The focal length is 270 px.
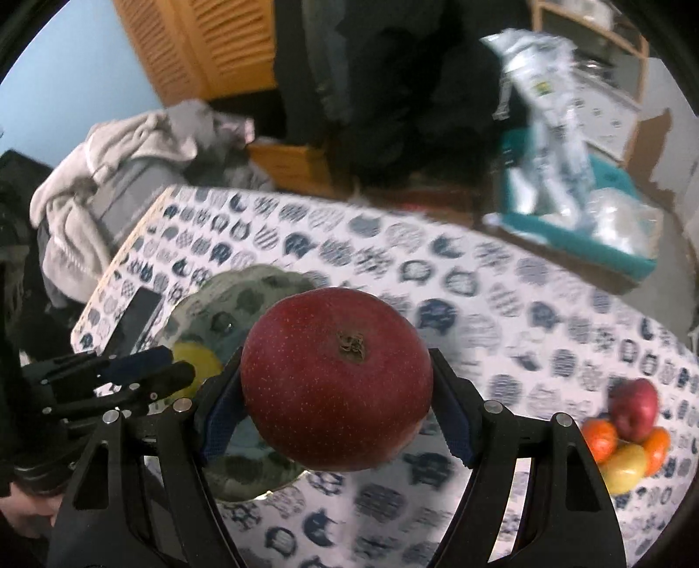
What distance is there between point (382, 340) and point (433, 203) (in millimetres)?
669

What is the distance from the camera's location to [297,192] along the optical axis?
0.891 m

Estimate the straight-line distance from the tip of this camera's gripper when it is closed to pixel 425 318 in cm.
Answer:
14.3

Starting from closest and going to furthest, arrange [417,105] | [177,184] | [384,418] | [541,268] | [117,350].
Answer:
[384,418]
[541,268]
[117,350]
[417,105]
[177,184]

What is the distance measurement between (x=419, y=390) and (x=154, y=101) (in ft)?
4.311

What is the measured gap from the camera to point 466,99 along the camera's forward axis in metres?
0.363

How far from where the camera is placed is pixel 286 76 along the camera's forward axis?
0.441 meters

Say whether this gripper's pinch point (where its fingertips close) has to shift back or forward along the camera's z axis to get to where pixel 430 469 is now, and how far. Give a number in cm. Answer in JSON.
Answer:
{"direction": "forward", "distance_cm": 4.5}

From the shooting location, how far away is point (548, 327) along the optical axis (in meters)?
0.218

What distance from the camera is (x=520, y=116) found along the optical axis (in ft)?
1.037

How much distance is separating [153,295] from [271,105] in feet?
2.367

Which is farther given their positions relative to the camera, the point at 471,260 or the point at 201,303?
the point at 201,303

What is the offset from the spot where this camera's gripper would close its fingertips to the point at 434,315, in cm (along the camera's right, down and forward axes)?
(9.1, -0.6, 11.6)

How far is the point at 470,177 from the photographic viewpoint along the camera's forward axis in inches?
24.66

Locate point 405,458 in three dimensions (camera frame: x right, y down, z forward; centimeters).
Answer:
(5.6, 14.5, 18.4)

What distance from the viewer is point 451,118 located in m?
0.415

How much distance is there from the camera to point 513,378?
20.6 cm

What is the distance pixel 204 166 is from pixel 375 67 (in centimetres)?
58.8

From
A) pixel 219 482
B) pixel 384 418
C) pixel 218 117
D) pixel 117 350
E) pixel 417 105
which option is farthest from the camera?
pixel 218 117

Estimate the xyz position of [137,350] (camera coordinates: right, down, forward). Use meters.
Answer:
(-0.296, 0.099, 0.309)

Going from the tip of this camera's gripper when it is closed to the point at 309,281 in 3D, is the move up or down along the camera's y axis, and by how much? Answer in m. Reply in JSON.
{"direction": "up", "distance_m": 0.039}

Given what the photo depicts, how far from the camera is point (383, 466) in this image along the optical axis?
7.25 inches

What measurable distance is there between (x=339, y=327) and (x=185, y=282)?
0.363m

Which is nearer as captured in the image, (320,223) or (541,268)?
(541,268)

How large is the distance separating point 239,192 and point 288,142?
0.473m

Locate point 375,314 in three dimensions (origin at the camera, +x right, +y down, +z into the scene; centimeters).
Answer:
(1.3, 1.1, 9.3)
